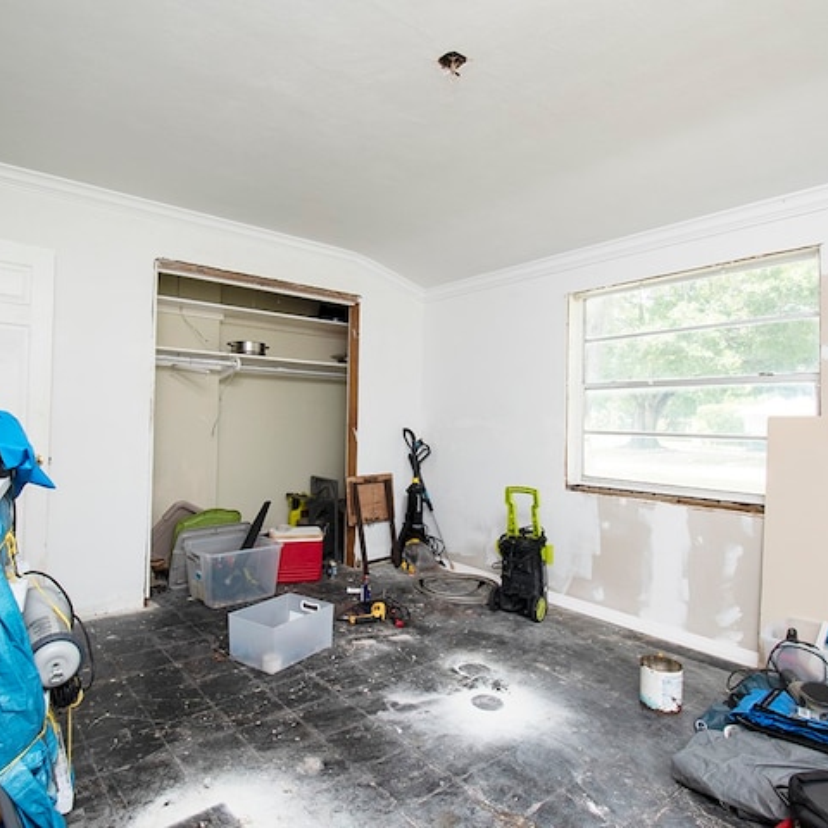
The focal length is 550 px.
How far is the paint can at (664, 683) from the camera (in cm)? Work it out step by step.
Endpoints: (661, 652), (661, 713)
Actual size ≈ 26.3 cm
Apparent size = 713 − 652 = 61 px
Distance from the camera = focal length × actual size / apparent size = 550 × 26.3 / 61 = 237.1 cm
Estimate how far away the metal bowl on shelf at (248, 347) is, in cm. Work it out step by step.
Endpoints: (226, 344), (269, 348)
Actual size ≈ 35.0 cm
Apparent size = √((269 − 226)² + (348 − 344)²) = 43 px
Distance from the camera = focal length × actual size / apparent size = 550 × 35.0 / 43 = 447.7 cm
